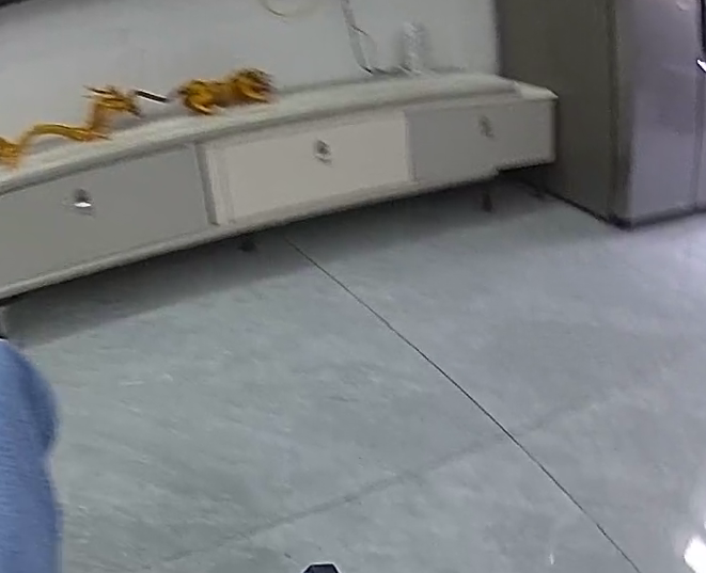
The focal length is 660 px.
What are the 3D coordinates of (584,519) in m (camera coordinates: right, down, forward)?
(0.391, 0.341, 0.965)

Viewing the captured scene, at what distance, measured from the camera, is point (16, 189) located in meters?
1.377

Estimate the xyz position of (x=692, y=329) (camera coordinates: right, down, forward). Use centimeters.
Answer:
(86.6, 5.9, 149.3)

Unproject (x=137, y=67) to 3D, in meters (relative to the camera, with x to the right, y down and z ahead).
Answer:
(-0.555, -0.628, 1.696)

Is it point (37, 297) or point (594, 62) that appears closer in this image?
point (37, 297)

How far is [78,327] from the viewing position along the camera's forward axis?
4.992 feet

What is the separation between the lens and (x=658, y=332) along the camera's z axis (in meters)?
1.478

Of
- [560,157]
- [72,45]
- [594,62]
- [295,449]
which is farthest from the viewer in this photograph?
[560,157]

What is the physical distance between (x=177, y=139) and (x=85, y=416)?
2.366ft

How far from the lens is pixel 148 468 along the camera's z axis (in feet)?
3.499

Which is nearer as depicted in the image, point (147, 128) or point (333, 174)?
point (147, 128)

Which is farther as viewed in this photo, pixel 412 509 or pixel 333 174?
pixel 333 174

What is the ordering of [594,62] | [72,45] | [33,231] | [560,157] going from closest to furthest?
[33,231]
[72,45]
[594,62]
[560,157]

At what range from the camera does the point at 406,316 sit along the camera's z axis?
1527 mm

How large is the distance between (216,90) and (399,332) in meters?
0.811

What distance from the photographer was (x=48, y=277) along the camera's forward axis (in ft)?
4.915

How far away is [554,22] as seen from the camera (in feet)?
6.460

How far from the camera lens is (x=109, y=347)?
1.437 meters

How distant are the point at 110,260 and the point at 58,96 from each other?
0.500 meters

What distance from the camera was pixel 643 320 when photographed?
1.525 metres

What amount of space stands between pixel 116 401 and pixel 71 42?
1.005 m

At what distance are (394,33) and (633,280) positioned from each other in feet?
3.418

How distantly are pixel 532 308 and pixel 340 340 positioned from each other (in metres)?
0.490
